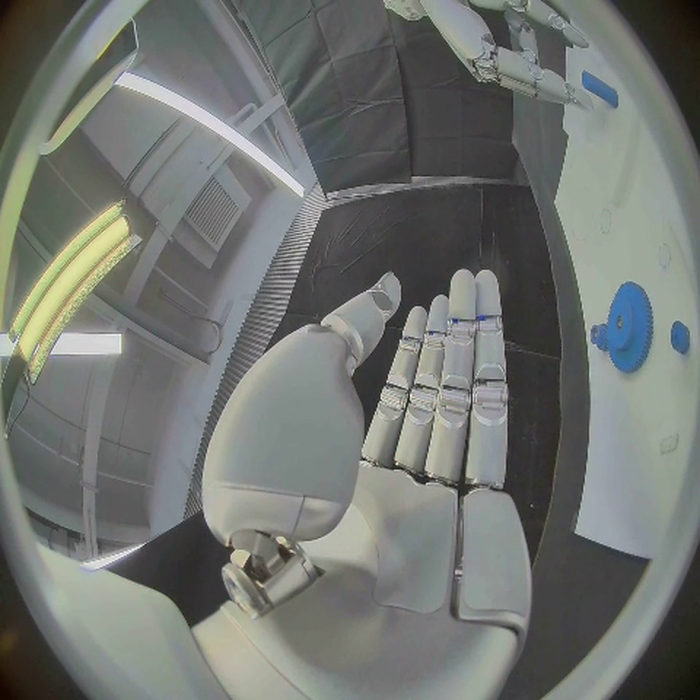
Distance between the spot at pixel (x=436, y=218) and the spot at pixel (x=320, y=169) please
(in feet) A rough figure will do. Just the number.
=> 3
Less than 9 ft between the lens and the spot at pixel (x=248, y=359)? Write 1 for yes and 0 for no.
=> 1
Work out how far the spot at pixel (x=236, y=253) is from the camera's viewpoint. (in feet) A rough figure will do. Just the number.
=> 6
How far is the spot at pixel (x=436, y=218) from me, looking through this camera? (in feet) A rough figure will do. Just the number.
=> 3
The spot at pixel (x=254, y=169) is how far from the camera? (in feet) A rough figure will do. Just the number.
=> 5
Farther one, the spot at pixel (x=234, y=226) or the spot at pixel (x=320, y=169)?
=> spot at pixel (x=234, y=226)
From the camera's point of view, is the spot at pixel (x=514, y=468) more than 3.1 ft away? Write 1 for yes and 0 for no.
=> 0
